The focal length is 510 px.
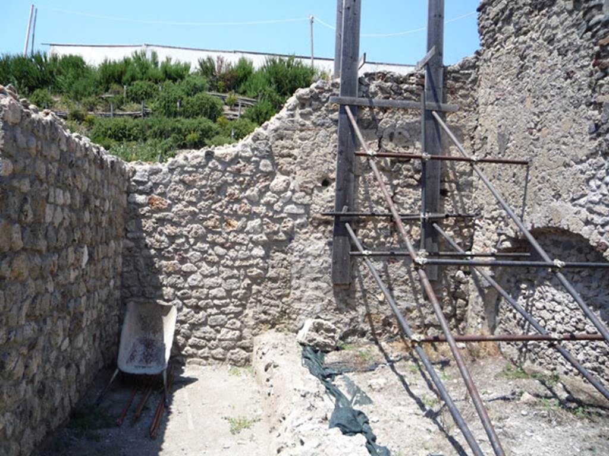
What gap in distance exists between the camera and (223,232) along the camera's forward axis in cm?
534

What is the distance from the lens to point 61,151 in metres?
3.64

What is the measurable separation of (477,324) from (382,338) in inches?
39.9

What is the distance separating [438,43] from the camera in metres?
5.46

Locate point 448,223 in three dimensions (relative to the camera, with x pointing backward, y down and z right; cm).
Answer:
(-552, -5, 156)

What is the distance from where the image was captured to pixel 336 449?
10.0ft

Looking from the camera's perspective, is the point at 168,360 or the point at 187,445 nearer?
the point at 187,445

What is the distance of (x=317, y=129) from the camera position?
532 centimetres

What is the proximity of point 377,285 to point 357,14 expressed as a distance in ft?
9.28

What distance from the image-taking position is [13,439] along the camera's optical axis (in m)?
2.96

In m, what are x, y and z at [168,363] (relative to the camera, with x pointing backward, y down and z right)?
(-5.17, 1.37, -1.38)

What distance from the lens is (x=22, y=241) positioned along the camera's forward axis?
9.93ft

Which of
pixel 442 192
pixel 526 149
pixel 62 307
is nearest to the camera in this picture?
pixel 62 307

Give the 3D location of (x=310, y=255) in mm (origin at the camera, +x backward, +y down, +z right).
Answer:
(-5336, 283, 65)

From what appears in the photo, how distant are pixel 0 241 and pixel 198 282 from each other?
271cm

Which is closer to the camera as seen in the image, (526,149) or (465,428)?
(465,428)

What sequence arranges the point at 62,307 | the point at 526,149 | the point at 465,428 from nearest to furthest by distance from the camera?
the point at 465,428 < the point at 62,307 < the point at 526,149

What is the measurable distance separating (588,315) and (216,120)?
1287cm

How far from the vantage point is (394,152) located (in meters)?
5.42

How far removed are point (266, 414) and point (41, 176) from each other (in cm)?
262

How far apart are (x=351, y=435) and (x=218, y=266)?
2571 mm

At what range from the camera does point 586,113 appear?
12.7 feet

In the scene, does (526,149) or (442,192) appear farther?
(442,192)
